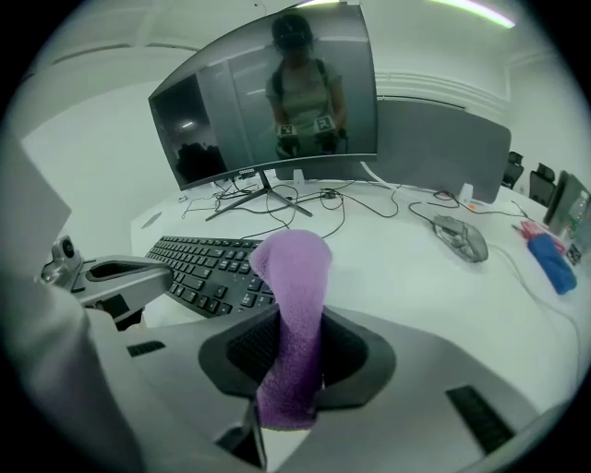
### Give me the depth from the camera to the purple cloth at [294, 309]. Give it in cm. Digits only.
8.9

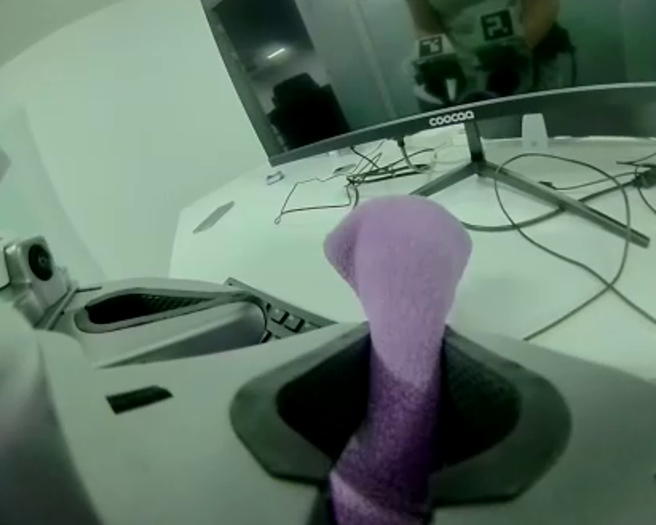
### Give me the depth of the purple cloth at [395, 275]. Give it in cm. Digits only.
9.7

